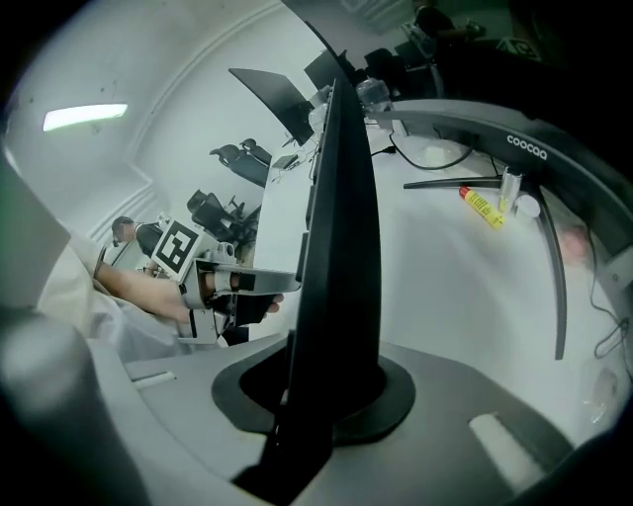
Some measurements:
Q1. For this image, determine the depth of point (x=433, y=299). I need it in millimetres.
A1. 142 mm

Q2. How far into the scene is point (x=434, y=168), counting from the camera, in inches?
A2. 8 in

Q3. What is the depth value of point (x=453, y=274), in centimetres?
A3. 14 cm

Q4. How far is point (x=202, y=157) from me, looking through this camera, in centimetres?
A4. 206 cm

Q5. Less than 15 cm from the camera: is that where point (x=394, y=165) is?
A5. no

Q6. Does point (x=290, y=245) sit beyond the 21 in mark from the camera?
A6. no

